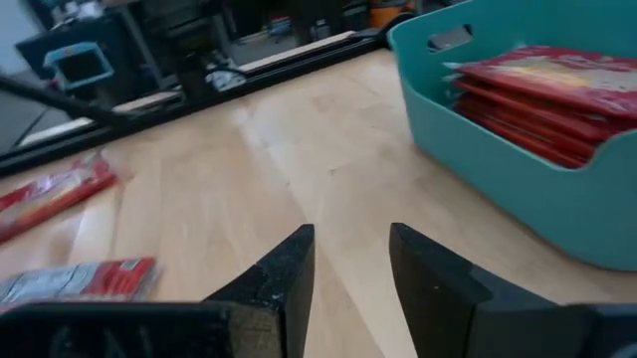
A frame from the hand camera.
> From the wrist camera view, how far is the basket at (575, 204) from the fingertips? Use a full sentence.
The gap from the gripper tips to the basket is around 16.0 cm.
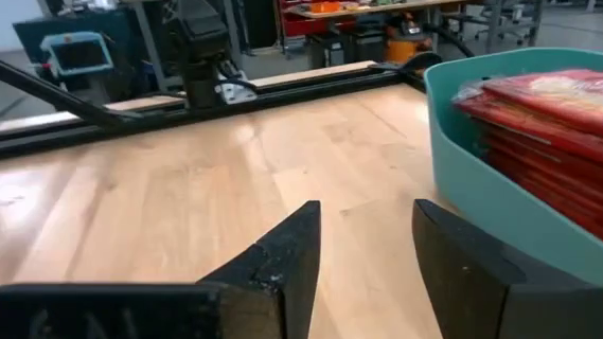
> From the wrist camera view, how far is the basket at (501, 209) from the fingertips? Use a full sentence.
The gap from the gripper tips to the basket is around 17.7 cm.
